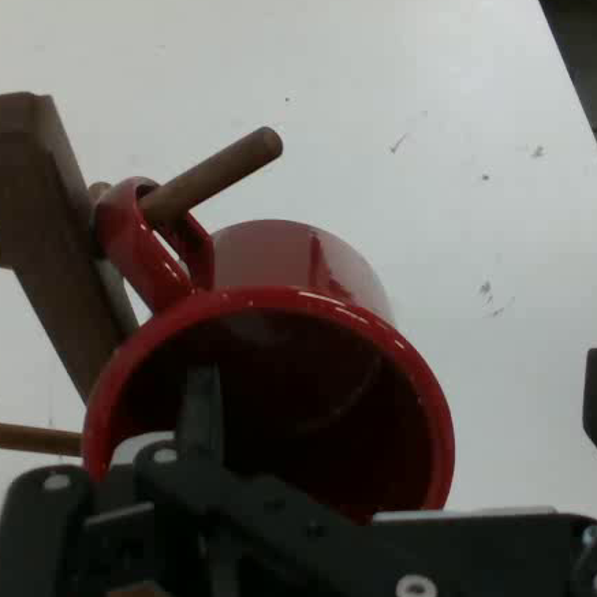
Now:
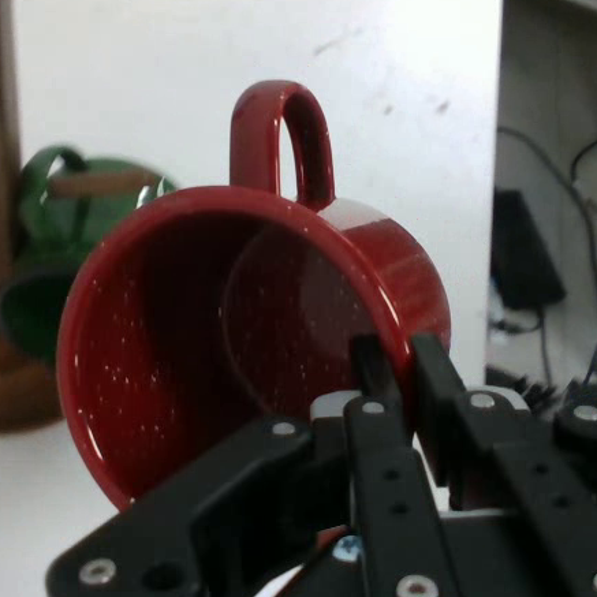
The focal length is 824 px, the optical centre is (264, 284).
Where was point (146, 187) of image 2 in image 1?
hidden
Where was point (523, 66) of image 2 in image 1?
[577, 64]
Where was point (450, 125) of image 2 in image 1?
[552, 165]
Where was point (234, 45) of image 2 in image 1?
[314, 176]
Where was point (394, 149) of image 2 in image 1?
[507, 211]
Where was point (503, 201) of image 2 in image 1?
out of view
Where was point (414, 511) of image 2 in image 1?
on the gripper
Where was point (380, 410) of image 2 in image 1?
on the gripper
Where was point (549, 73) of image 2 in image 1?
out of view
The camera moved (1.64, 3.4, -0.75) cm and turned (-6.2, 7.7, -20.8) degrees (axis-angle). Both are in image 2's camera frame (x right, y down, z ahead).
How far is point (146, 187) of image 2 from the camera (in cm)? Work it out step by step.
Match in image 1: hidden, so can't triangulate
Estimated depth ≈ 34.6 cm
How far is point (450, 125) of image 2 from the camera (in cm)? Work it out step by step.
Match in image 1: (552, 165)
Lens distortion: small
Without the rotation = (552, 165) rotated by (6.2, -7.7, 20.8) degrees = (476, 169)
Parallax in y = 169 - 125 = 44 px
Pixels from centre = 169 - 284 = -115 px
Depth = (focal length × move down - pixels from centre × move ahead) / parallax = (824 × 3.4 - (-115) × (-0.75)) / 44 = (2801.6 - 86.25) / 44 = 2715.35 / 44 = 61.7 cm
